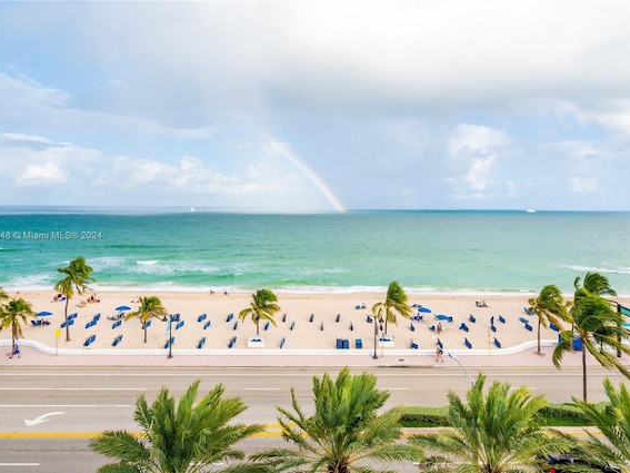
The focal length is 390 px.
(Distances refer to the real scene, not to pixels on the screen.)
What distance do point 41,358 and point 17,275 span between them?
56.2 m

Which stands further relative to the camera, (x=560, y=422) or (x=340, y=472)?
(x=560, y=422)

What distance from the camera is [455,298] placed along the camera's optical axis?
191ft

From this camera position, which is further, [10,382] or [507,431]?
[10,382]

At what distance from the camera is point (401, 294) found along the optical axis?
112 ft

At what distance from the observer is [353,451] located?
41.5 feet

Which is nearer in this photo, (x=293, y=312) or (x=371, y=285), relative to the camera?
(x=293, y=312)

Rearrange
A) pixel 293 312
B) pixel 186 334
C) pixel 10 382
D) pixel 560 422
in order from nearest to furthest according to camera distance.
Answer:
pixel 560 422 → pixel 10 382 → pixel 186 334 → pixel 293 312

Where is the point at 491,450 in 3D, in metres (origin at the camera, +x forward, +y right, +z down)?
(12.16, 5.50, 6.65)

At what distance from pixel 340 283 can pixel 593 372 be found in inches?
1807

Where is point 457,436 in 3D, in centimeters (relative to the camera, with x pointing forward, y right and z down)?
(1343, 488, 688)

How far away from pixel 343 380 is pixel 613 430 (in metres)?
8.67

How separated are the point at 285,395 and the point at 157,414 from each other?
14763 mm

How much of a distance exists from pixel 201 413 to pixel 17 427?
54.0ft

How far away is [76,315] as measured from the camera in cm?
4428

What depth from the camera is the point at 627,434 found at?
38.4ft

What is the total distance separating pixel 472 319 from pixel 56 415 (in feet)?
129

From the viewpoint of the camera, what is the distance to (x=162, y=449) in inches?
446

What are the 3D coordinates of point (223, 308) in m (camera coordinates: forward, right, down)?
(49.13, -11.42, 9.13)

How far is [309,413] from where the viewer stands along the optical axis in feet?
76.0

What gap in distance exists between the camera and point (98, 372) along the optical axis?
28870mm

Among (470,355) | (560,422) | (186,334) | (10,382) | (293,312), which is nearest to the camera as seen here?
(560,422)

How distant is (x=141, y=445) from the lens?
39.2ft
